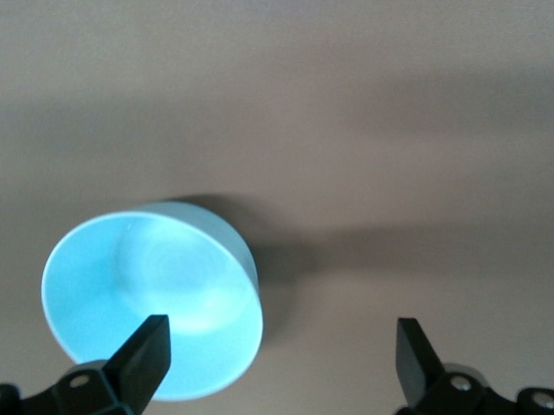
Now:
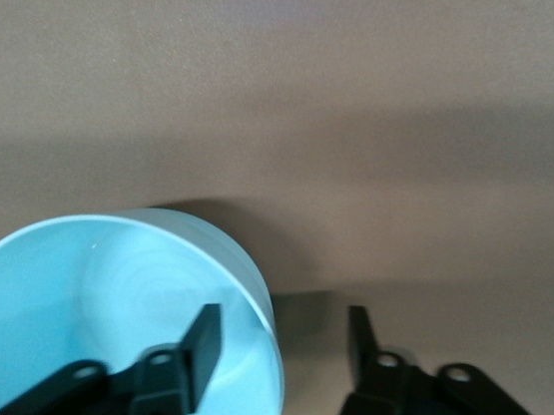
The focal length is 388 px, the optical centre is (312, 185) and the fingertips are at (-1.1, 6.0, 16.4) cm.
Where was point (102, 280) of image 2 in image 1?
[133, 252]
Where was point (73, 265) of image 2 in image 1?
[113, 241]
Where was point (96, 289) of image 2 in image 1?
[129, 258]
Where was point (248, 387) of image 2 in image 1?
[231, 334]
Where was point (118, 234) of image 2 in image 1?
[143, 221]
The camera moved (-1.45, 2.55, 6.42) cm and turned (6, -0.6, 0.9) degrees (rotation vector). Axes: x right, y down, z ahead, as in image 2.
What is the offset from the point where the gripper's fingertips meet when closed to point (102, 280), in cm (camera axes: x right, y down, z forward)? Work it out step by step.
Match in image 1: (133, 252)
Lens distortion: small
With the camera's turn undone = (133, 252) rotated by (-6, 0.6, -0.9) degrees = (135, 297)
Disparity in x = 135 - 102 = 33 px
Pixels from centre = 135 - 312 = -177 px
Depth = (focal length × move right - pixels from centre × move ahead) / disparity = (388 × (-1.45) - (-177) × 6.42) / 33 = (-562.6 - (-1136.34)) / 33 = 573.74 / 33 = 17.4 cm
Right of the camera ≈ -9.5 cm
Down from the camera ≈ 4.4 cm
From the fingertips = (right, down, depth) - fingertips = (-9.5, 4.4, 17.4) - (-1.1, 6.0, 16.4) = (-8.4, -1.6, 1.0) cm
Would closing now pinch that exact spot? no
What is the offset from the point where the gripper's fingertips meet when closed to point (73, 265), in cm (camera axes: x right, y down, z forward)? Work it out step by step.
Match in image 1: (113, 241)
Lens distortion: small
With the camera's turn undone = (113, 241) rotated by (-6, 0.6, -0.9) degrees = (115, 286)
Disparity in x = 115 - 73 = 42 px
Pixels from centre = 115 - 312 = -197 px
Depth = (focal length × move right - pixels from centre × move ahead) / disparity = (388 × (-1.45) - (-197) × 6.42) / 42 = (-562.6 - (-1264.74)) / 42 = 702.14 / 42 = 16.7 cm
Right of the camera = (x - centre x) × depth / focal length = (73 - 312) × 16.7 / 388 = -10.3 cm
Down from the camera = (y - centre y) × depth / focal length = (265 - 185) × 16.7 / 388 = 3.4 cm
From the fingertips = (right, down, depth) - fingertips = (-10.3, 3.4, 16.7) - (-1.1, 6.0, 16.4) = (-9.2, -2.6, 0.3) cm
Would closing now pinch that exact spot? no
